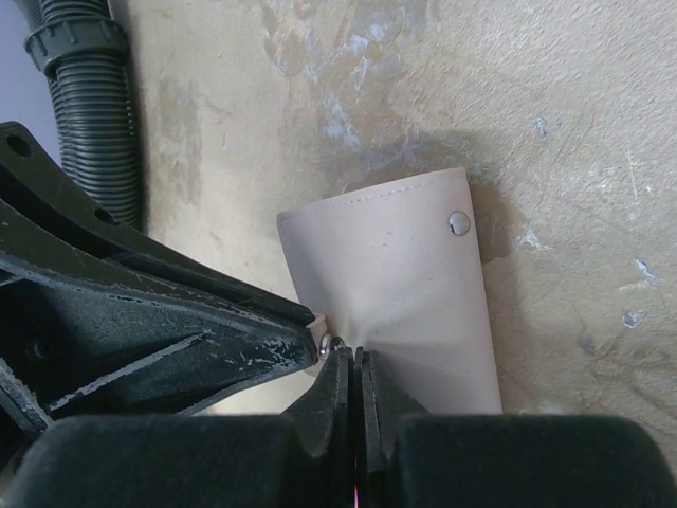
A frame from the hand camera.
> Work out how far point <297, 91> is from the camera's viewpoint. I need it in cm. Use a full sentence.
Point <297, 91> has a depth from the camera of 20.4 cm.
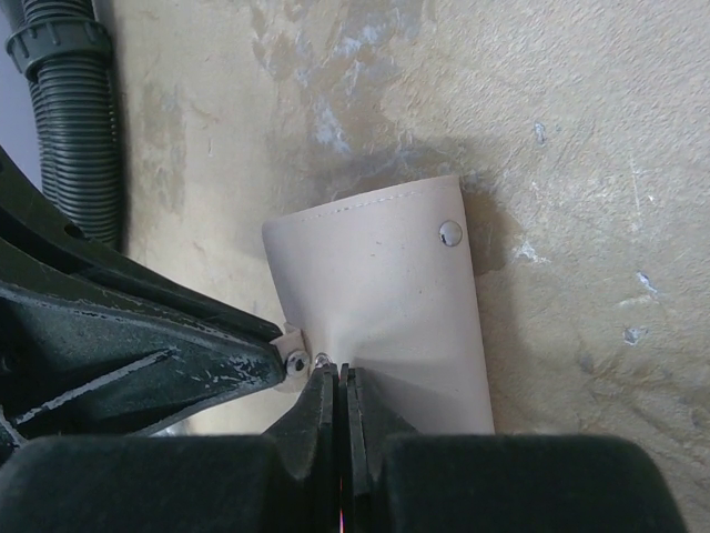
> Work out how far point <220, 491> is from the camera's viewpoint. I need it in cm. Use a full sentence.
Point <220, 491> has a depth from the camera of 3.1 cm.
